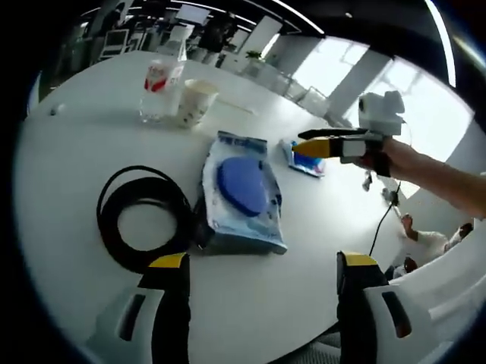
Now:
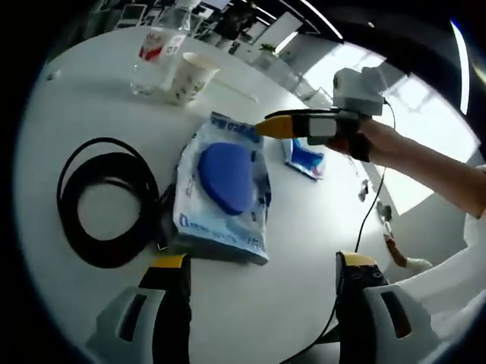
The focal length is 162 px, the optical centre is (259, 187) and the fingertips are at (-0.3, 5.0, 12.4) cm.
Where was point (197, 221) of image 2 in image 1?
[226, 224]
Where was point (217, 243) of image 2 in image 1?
[245, 238]
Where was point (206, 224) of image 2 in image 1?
[233, 226]
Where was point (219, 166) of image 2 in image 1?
[235, 178]
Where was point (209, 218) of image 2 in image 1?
[234, 220]
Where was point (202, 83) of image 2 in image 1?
[206, 107]
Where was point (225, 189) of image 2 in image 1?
[243, 196]
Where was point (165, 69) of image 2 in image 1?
[170, 97]
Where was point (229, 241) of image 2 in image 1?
[254, 236]
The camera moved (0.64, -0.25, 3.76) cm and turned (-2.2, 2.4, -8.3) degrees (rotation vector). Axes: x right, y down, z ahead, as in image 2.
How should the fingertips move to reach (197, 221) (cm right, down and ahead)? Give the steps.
Same point in image 1: (226, 224)
Lens distortion: too large to triangulate
Depth ≈ 13.4 cm
Right of the camera ≈ -5.5 cm
Down from the camera ≈ 3.1 cm
Offset = (right, down, depth) − fingertips = (-5.5, 3.1, 13.4) − (-0.3, 5.0, 12.4) = (-5.2, -1.9, 1.0) cm
Between the fingers? no
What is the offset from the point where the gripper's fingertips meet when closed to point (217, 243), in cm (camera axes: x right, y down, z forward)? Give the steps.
Same point in image 1: (245, 238)
Lens distortion: too large to triangulate
Depth ≈ 12.6 cm
Right of the camera ≈ -3.4 cm
Down from the camera ≈ 4.7 cm
Offset = (right, down, depth) − fingertips = (-3.4, 4.7, 12.6) − (-0.3, 5.0, 12.4) = (-3.1, -0.3, 0.2) cm
Between the fingers? maybe
